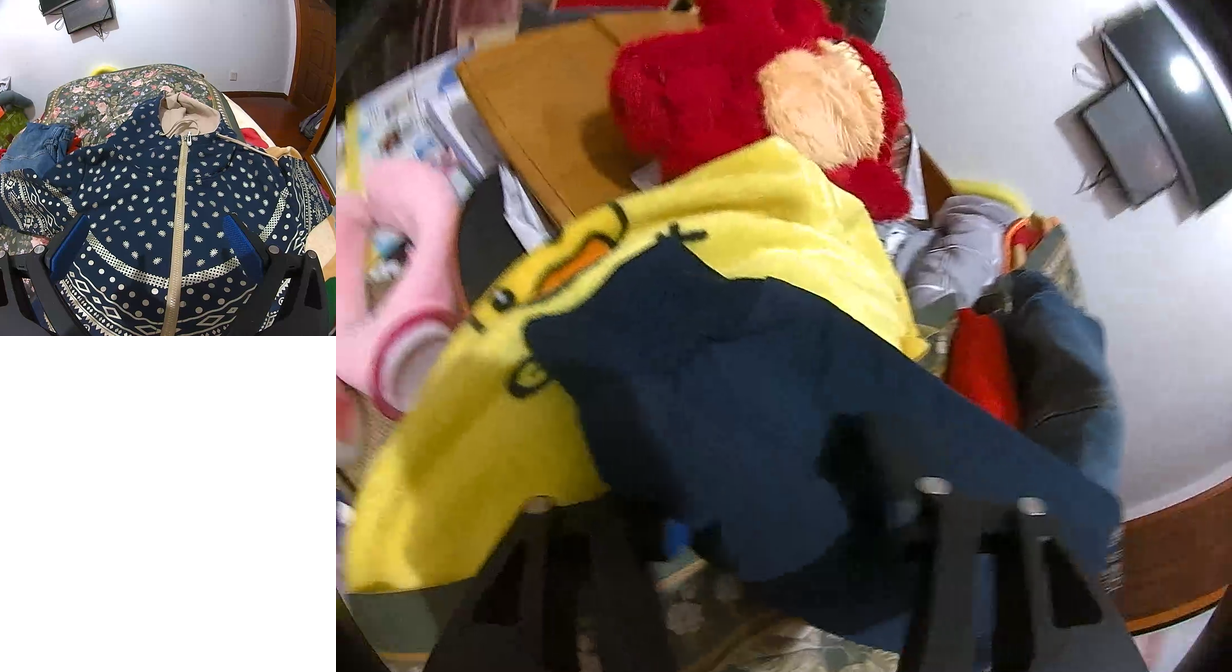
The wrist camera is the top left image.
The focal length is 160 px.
Can you tell how far the dark floral bedspread at 113,87 is from the camera?
57.4 centimetres
Can you tell how far the spot at 163,152 is from the camera?
29.3 centimetres
Can you tell how far the tan zipper at 181,196 is from the camera?
25.3 centimetres
Can you tell how far the navy zip-up hoodie at 149,186 is from the camera?
26.9 centimetres
Can you tell how far the spot at 93,94 is from the camera?
53.8 centimetres
Can you tell how far the spot at 251,148 is from the camera?
28.3 centimetres
